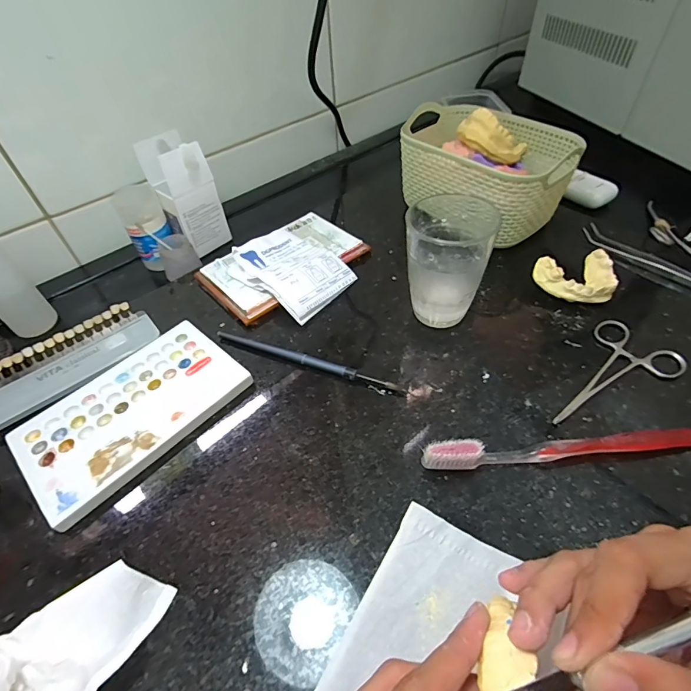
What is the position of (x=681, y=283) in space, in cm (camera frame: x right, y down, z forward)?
(30.4, -5.6, 36.7)

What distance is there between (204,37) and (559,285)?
1.638ft

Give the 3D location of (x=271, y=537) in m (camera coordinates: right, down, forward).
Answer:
(-0.045, 0.117, 0.247)

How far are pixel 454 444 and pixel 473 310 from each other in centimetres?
15.0

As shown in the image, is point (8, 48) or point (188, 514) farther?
point (8, 48)

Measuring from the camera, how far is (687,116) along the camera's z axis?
46.8 centimetres

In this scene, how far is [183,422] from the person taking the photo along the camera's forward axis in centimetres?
29.4

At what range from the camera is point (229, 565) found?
0.24m

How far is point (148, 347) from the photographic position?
1.130 feet

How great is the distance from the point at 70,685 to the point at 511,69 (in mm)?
972

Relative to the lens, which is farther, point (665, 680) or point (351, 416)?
point (351, 416)

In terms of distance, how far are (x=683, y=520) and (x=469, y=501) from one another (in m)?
0.12

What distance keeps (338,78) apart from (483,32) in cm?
37.6

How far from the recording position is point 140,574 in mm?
210

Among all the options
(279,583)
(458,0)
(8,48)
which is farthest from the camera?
(458,0)

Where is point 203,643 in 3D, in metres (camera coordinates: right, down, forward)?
(-0.075, 0.156, 0.214)

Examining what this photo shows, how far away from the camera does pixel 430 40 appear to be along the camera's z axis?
0.75 meters

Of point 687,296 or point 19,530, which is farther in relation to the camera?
point 687,296

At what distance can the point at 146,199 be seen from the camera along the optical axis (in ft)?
1.40

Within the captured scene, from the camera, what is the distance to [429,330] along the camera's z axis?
35.1 centimetres

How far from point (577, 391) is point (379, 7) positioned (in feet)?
1.96

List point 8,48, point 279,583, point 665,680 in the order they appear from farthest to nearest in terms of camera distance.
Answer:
point 8,48 → point 279,583 → point 665,680

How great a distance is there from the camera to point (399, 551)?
0.24 meters
